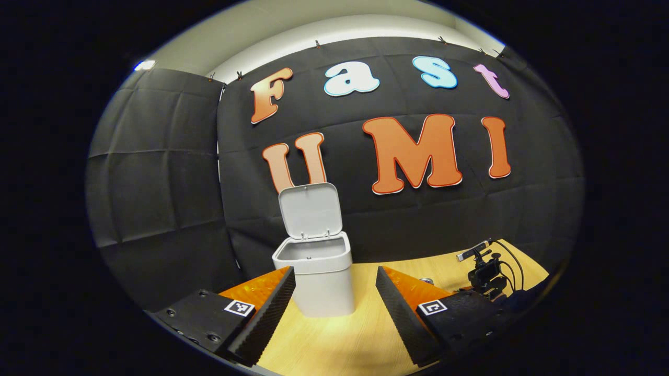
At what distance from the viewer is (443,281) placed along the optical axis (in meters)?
0.431

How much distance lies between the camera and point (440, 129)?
51.5cm

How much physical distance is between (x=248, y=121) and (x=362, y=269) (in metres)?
1.050

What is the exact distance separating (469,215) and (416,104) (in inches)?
23.54

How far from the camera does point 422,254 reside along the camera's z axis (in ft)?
2.139

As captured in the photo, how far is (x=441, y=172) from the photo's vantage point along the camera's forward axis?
1.806ft

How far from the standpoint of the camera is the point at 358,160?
2.079 ft

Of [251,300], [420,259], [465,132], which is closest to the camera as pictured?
[251,300]

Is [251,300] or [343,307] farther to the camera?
[343,307]

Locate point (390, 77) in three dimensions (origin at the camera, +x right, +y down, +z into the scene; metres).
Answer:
(0.241, -0.552, 0.530)

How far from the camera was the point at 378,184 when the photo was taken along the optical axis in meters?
0.623

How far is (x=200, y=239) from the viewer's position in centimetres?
60.3

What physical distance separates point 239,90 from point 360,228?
1165 mm

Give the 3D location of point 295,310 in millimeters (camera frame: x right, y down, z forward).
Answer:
(-149, 524, 469)

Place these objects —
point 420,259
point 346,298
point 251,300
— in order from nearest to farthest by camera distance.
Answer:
point 251,300 < point 346,298 < point 420,259

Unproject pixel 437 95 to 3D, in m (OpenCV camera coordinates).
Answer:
(0.438, -0.455, 0.493)

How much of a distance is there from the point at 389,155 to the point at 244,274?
108.5cm

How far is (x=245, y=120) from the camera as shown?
0.772 m

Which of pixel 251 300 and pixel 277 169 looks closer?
pixel 251 300

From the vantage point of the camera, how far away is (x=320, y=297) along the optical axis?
16.07 inches

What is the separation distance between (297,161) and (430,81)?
74.0cm

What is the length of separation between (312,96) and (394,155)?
0.476 meters

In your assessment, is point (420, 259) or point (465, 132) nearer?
point (465, 132)
